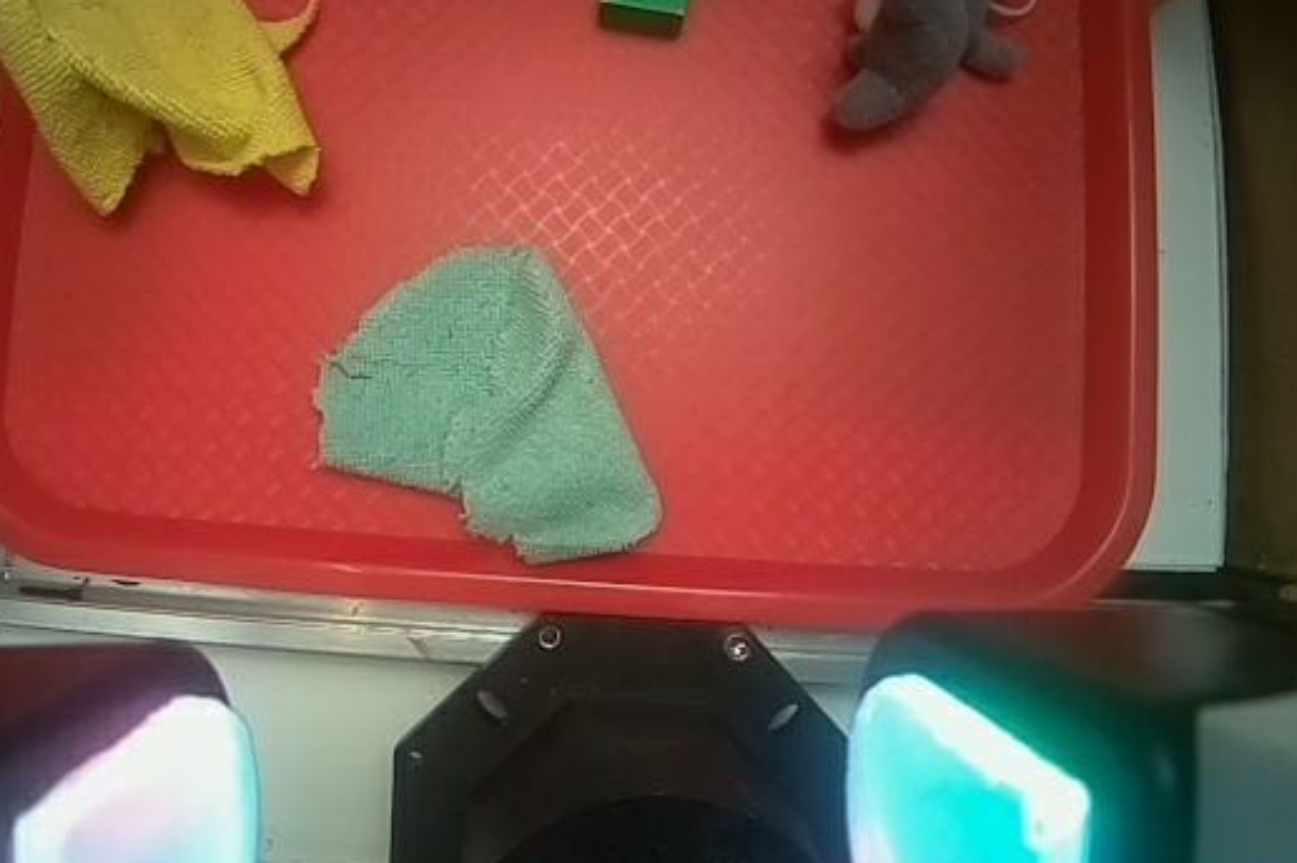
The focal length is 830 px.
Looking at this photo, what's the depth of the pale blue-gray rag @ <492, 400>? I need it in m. 0.280 m
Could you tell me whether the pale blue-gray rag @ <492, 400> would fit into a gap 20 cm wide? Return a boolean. true
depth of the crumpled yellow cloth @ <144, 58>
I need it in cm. 27.3 cm
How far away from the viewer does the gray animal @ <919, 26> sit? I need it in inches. 10.2 in
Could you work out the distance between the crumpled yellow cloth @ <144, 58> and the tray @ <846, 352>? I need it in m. 0.261 m
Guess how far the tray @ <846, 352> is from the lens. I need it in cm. 28.7 cm
